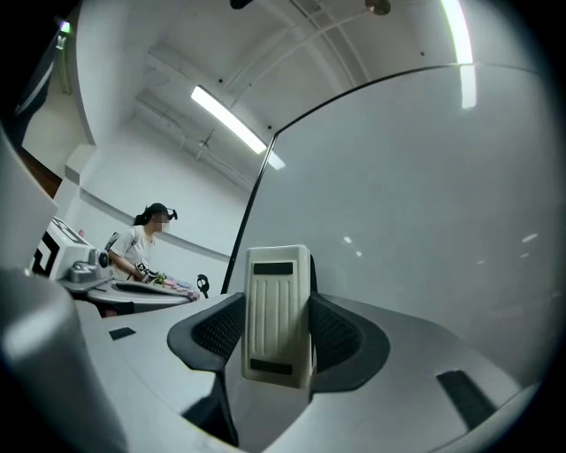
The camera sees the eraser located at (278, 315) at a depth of 0.094 metres.
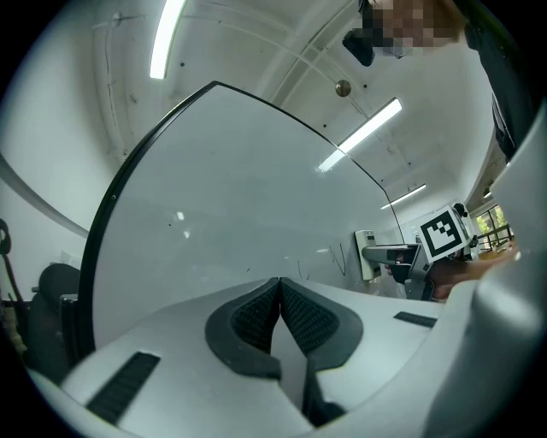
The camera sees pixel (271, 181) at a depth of 0.214 metres.
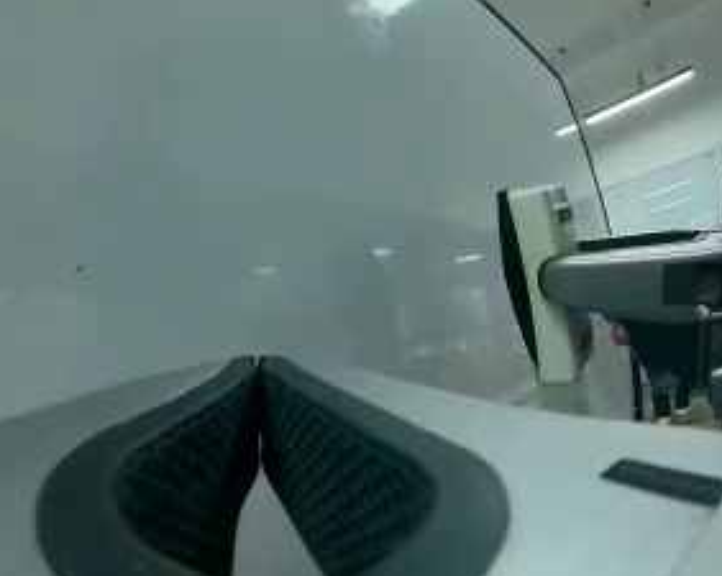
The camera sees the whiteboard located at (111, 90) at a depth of 0.141 metres.
